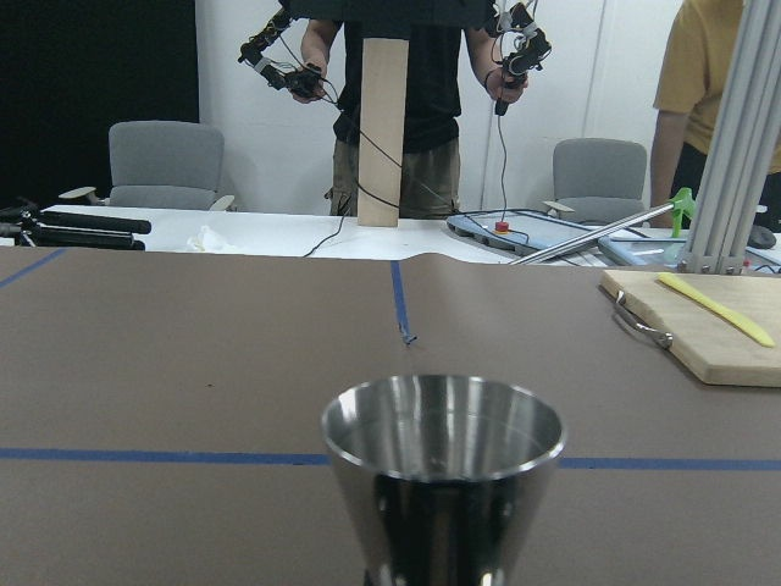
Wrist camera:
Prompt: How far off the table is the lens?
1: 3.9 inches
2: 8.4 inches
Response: 2: 8.4 inches

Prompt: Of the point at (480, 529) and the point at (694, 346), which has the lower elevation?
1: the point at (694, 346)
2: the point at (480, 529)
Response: 1: the point at (694, 346)

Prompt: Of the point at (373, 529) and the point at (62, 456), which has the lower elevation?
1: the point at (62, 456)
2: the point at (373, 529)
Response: 1: the point at (62, 456)

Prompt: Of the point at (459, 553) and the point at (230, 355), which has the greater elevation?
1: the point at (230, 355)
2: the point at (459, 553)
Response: 2: the point at (459, 553)

